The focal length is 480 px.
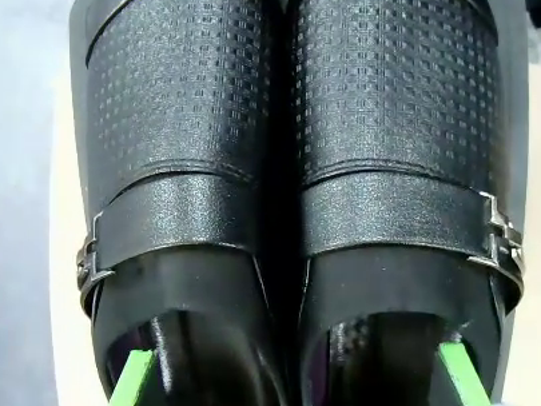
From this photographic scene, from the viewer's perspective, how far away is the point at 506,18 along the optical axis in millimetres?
192

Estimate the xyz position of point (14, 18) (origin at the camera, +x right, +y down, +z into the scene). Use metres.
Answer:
(-0.837, -0.604, 1.347)

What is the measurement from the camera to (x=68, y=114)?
33.7 centimetres

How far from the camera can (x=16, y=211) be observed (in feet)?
4.26

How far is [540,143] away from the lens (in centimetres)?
29.5

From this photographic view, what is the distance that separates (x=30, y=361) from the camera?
127.0 centimetres

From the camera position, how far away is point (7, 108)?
1328 mm

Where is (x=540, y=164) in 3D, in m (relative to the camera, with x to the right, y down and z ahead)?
(0.183, -0.028, 0.295)

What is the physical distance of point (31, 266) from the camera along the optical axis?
1282 millimetres

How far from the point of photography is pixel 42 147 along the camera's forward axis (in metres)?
1.30

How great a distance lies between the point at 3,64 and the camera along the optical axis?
134.2 cm

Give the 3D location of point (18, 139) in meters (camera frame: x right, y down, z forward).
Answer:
(-0.758, -0.195, 1.314)

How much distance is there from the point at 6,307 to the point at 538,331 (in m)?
1.42
